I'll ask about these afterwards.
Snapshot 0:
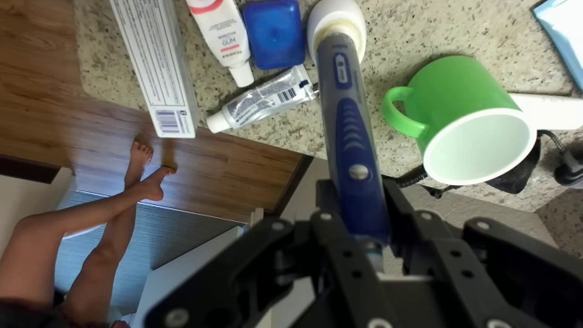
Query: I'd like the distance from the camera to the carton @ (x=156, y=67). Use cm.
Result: 25.6
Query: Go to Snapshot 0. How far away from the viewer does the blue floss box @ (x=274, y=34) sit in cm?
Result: 25.2
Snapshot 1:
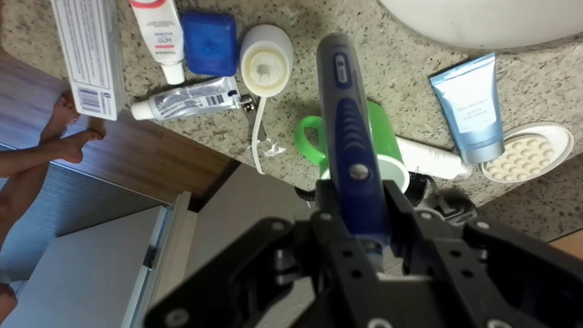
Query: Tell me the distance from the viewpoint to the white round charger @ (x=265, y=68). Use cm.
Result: 27.8
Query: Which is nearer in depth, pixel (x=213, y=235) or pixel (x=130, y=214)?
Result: pixel (x=213, y=235)
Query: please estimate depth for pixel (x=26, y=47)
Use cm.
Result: 29.1
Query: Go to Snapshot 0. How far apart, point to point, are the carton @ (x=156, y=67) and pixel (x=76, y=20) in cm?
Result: 7.4
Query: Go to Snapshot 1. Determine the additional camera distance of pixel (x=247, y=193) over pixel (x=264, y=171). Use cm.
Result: 118.3
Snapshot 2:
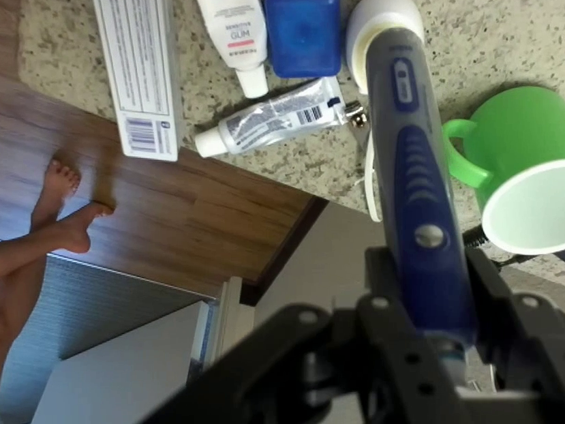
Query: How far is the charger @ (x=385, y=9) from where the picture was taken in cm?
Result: 26.8
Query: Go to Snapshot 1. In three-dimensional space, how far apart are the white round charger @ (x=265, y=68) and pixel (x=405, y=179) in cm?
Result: 15.3
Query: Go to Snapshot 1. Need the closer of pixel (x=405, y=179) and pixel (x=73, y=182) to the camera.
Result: pixel (x=405, y=179)
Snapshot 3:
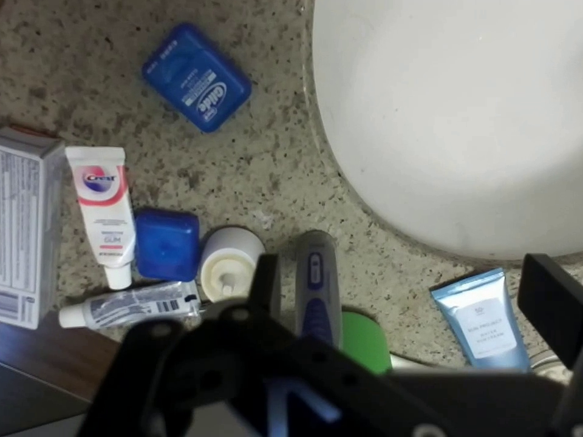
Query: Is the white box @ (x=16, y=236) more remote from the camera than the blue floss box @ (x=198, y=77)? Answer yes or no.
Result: yes
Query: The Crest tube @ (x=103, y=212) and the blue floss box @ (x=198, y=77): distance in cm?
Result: 11.9
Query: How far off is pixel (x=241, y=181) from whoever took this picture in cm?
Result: 30.0
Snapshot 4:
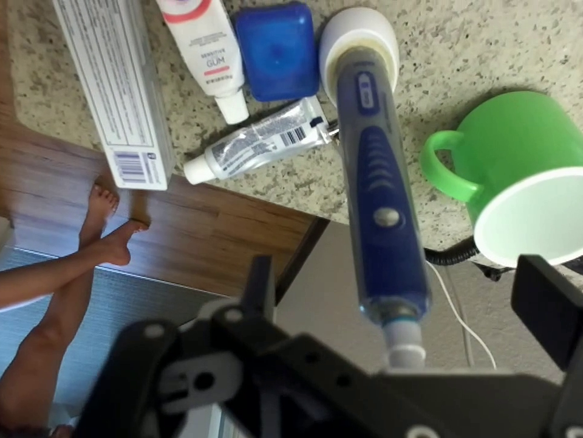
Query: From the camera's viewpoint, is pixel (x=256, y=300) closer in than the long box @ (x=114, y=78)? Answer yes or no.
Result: yes
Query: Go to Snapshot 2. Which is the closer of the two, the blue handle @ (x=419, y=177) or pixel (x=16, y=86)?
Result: blue handle @ (x=419, y=177)
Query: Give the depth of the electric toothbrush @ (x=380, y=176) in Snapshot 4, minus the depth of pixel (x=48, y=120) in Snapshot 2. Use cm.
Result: -135.9
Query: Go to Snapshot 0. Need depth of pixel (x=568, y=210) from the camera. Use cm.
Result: 41.5
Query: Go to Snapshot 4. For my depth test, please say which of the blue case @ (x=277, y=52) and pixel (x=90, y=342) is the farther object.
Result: pixel (x=90, y=342)
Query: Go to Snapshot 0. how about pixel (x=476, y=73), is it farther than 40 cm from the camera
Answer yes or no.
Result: no
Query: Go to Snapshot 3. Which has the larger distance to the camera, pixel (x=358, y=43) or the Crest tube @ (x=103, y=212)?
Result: Crest tube @ (x=103, y=212)
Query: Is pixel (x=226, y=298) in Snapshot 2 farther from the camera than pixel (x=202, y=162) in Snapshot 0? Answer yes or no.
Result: yes
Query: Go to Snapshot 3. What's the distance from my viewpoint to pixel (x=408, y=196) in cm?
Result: 31.4
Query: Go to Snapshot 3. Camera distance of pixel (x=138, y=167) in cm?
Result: 29.8
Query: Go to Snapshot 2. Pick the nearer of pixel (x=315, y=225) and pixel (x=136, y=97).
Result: pixel (x=136, y=97)
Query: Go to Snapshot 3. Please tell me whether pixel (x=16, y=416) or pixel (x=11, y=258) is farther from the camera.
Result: pixel (x=16, y=416)
